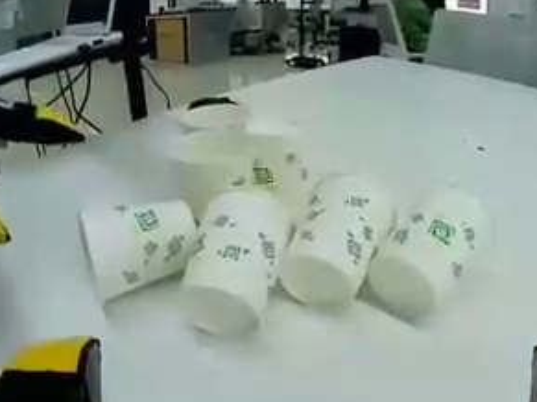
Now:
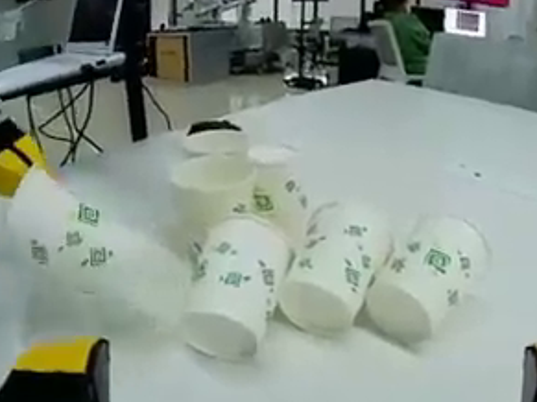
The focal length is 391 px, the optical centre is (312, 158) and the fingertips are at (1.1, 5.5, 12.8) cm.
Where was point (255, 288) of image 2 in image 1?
[254, 261]
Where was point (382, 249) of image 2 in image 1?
[385, 221]
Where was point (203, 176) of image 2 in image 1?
[202, 150]
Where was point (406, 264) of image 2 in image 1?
[410, 235]
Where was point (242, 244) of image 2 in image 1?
[241, 217]
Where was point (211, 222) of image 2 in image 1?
[209, 195]
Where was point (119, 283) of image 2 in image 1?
[117, 260]
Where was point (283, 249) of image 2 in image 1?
[283, 222]
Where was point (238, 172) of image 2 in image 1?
[238, 146]
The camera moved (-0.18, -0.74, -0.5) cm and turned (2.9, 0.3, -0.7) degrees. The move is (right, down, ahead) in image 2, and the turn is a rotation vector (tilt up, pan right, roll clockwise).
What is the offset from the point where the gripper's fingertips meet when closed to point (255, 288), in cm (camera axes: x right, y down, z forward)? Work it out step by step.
Match in image 1: (254, 261)
Lens distortion: small
Without the rotation = (254, 261) rotated by (-2.9, -0.3, 0.7) degrees = (250, 282)
Disparity in y = 282 - 288 = -6 px, too small to triangulate
Estimated depth ≈ 23.5 cm
Right of the camera ≈ -3.6 cm
Down from the camera ≈ 8.2 cm
Offset = (right, down, depth) - fingertips = (-3.6, 8.2, 23.5) - (1.1, 5.5, 12.8) = (-4.7, 2.7, 10.7) cm
Between the fingers? no
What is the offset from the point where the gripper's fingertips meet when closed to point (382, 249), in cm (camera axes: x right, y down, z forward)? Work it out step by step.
Match in image 1: (385, 221)
Lens distortion: small
Without the rotation = (385, 221) rotated by (-2.9, -0.3, 0.7) degrees = (383, 242)
Disparity in y = 242 - 249 = -7 px, too small to triangulate
Estimated depth ≈ 27.5 cm
Right of the camera ≈ 5.1 cm
Down from the camera ≈ 6.6 cm
Offset = (right, down, depth) - fingertips = (5.1, 6.6, 27.5) - (1.1, 5.5, 12.8) = (4.0, 1.1, 14.7) cm
Between the fingers? no
